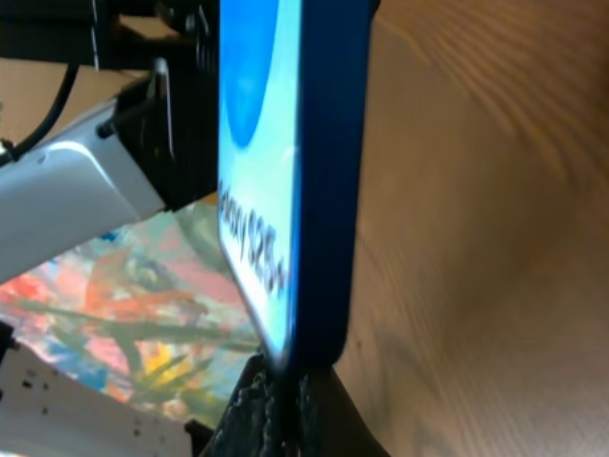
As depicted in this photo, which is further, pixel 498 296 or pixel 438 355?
pixel 438 355

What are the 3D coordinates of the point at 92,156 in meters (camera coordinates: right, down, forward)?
(-0.105, -0.036, 0.207)

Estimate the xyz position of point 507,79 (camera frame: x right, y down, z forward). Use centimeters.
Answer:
(17.0, -12.5, 37.1)

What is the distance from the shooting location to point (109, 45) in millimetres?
194

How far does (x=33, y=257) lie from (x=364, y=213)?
0.36 meters

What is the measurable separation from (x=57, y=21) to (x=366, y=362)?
38.7 cm

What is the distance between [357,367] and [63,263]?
2.571 feet

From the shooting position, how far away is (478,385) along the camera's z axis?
32.5 centimetres

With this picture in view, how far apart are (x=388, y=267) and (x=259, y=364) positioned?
0.38 m

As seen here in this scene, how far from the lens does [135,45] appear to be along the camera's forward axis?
20.3 cm

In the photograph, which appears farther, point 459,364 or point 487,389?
point 459,364

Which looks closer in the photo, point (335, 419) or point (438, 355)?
point (335, 419)

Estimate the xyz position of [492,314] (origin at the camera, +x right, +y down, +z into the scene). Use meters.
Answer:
(0.140, 0.064, 0.330)

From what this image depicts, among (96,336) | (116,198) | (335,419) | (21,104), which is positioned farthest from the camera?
(96,336)

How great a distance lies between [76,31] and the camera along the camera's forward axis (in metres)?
0.18

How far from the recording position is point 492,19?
40.2 centimetres

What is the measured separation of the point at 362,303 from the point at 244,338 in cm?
81.5

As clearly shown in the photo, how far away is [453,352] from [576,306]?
10.3 cm

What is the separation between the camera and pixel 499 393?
12.17 inches

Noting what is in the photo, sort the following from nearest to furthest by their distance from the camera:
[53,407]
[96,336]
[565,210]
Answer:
[565,210] < [53,407] < [96,336]

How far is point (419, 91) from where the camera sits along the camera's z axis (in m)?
0.47

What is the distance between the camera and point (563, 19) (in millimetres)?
337

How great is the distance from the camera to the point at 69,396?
13.36 inches
